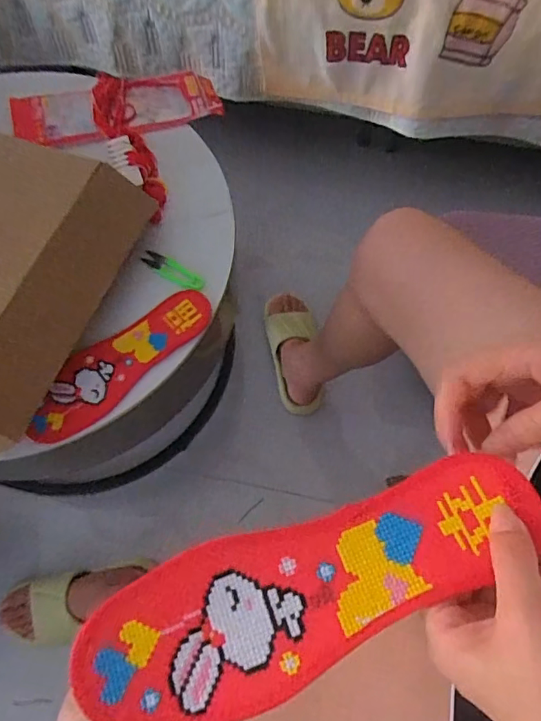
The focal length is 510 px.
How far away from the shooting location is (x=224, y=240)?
64.6cm

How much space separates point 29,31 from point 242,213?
1.663 feet

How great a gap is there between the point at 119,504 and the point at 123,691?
63.3 cm

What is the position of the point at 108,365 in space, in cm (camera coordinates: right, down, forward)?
(-18.6, 0.6, 58.1)

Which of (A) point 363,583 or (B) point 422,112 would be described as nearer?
(A) point 363,583

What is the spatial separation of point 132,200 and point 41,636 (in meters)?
0.632

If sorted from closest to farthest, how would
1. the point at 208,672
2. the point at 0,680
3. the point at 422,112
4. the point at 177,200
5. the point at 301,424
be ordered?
the point at 208,672
the point at 177,200
the point at 0,680
the point at 422,112
the point at 301,424

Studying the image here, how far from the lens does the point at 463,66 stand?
815 mm

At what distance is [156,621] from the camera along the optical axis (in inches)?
10.30

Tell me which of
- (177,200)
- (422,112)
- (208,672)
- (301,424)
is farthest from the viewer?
(301,424)

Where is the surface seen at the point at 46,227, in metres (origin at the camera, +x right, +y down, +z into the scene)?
(-0.244, -0.145, 0.552)

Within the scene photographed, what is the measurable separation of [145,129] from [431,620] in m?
0.685

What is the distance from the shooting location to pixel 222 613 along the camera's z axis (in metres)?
0.263

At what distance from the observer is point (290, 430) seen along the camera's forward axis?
40.00 inches

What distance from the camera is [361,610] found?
25.6 cm

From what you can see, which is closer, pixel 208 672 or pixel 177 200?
pixel 208 672

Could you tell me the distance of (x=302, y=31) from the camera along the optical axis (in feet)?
2.698

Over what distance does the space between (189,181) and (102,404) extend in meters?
0.322

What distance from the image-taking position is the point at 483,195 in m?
1.138

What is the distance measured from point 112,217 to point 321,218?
2.250 ft

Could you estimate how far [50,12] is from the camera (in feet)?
2.813

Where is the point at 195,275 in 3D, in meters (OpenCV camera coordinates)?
(-0.094, -0.106, 0.630)

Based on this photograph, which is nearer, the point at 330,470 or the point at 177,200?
the point at 177,200
